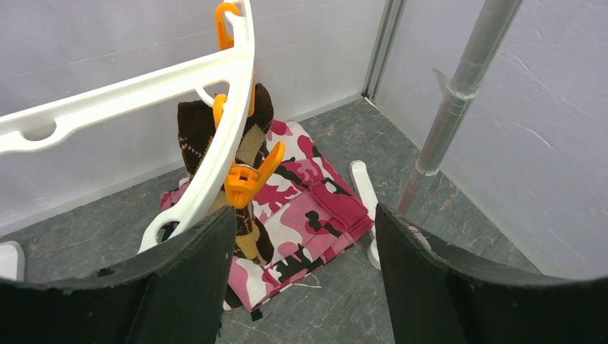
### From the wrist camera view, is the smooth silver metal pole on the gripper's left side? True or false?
False.

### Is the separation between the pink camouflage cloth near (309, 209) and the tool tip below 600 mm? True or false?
True.

